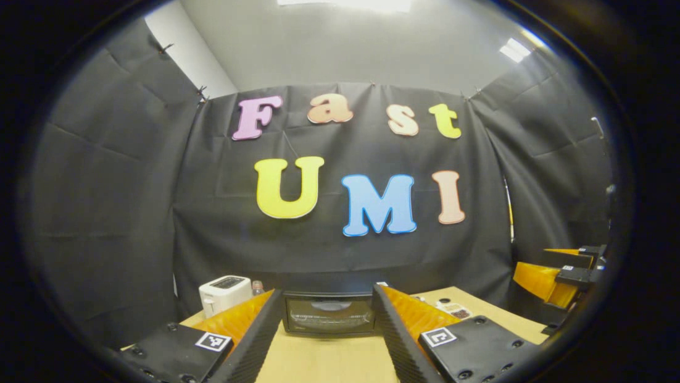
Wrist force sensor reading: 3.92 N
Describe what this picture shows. A fisheye view past two gripper fingers shows a light wooden tabletop with a dark box-like object and a white appliance on it, in front of a black curtain with colorful letters spelling "Fast UMI".
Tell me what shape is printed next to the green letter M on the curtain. The M is blue, not green, and next to it is a letter I.
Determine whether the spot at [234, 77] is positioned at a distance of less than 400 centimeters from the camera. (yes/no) yes
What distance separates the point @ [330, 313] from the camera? 49 centimeters from the camera.
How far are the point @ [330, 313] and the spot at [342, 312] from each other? ~4 centimeters
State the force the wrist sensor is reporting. 3.92 N
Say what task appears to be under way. The open gripper seems to be facing a dark box-like object on the table, but the exact task isn't clear.
